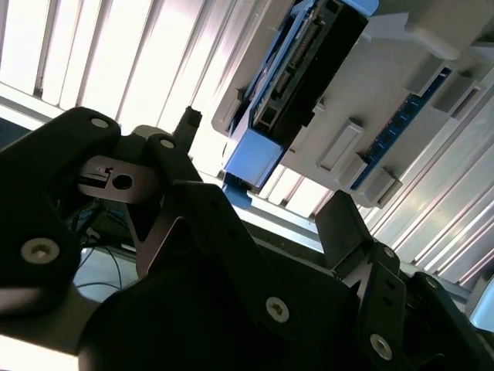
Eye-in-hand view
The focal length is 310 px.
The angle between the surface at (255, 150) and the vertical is 86°.
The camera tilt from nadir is 29°.
